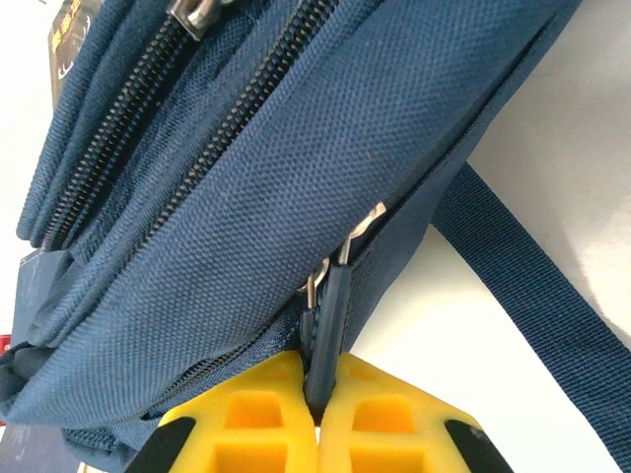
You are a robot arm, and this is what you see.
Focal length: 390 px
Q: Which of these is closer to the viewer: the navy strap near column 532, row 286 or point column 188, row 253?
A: point column 188, row 253
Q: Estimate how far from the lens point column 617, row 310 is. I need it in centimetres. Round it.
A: 13
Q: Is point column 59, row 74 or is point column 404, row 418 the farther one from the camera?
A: point column 59, row 74
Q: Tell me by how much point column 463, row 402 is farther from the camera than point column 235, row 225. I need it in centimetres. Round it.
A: 8
